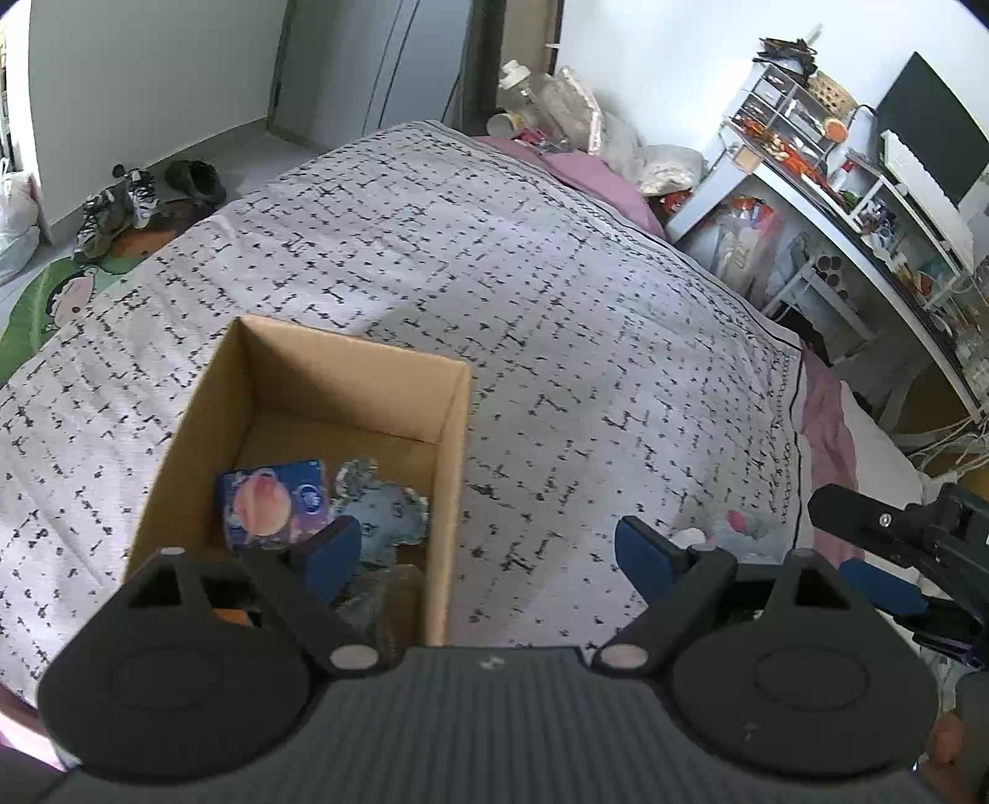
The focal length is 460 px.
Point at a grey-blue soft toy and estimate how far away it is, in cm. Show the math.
Position in the image: (386, 516)
Edges: (350, 460), (402, 546)
Size in pixels = sqrt((402 - 350)**2 + (546 - 460)**2) = 100 px
Physical size ~ 6.2 cm
Distance from the camera = focal length * physical size / size in pixels = 460 * 6.2 / 100 = 28.5 cm
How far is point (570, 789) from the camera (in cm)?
3.7
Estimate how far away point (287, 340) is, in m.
0.254
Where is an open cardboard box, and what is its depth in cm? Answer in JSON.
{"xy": [454, 469], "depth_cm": 23.3}
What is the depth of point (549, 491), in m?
0.339
